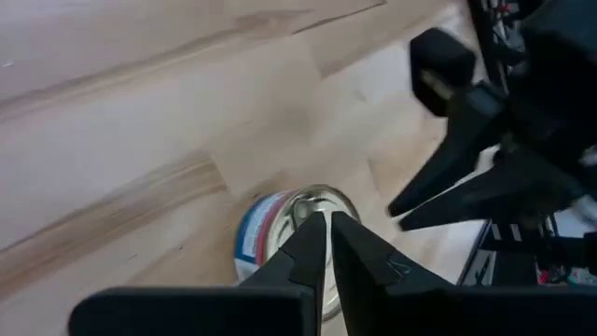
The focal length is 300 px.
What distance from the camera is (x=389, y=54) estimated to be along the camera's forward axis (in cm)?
34.1

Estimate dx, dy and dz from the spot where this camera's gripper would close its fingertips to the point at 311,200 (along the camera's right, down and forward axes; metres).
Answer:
(-0.004, -0.001, 0.079)

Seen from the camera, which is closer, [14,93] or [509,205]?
[14,93]

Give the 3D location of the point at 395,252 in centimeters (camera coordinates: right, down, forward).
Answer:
(2.3, 1.9, 7.2)

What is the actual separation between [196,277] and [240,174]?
0.07 meters

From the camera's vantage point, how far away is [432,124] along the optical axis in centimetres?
39.6

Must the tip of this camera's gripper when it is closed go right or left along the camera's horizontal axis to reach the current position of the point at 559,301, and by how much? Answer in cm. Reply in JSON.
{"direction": "right", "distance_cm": 2.0}

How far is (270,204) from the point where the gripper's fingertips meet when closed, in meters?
0.09

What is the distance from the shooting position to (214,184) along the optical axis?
19.3 cm

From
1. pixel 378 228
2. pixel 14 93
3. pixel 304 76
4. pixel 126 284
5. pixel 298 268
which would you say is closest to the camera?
pixel 298 268

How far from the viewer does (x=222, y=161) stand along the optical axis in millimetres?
198

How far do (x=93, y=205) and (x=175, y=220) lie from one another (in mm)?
42

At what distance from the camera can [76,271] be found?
5.72 inches

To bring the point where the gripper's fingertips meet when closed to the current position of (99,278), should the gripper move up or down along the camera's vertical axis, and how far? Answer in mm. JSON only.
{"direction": "down", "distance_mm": 35}

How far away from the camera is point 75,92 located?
0.493 ft

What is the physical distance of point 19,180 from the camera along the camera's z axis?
135 mm

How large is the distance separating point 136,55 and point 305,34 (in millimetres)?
140

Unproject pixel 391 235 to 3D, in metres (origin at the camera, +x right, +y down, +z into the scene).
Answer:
(0.095, 0.068, 0.316)

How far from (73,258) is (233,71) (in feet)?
0.47

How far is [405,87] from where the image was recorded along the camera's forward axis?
35.9 cm

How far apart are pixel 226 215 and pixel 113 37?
0.12m

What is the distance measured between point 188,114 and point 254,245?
90 mm

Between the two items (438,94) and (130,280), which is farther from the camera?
(438,94)

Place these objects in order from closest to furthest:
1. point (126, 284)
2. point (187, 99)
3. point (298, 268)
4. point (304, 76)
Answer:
point (298, 268) → point (126, 284) → point (187, 99) → point (304, 76)

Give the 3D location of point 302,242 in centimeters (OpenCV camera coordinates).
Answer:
(0.0, 1.8, 7.8)

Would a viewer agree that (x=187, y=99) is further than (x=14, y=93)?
Yes

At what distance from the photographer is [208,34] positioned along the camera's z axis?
19.9 cm
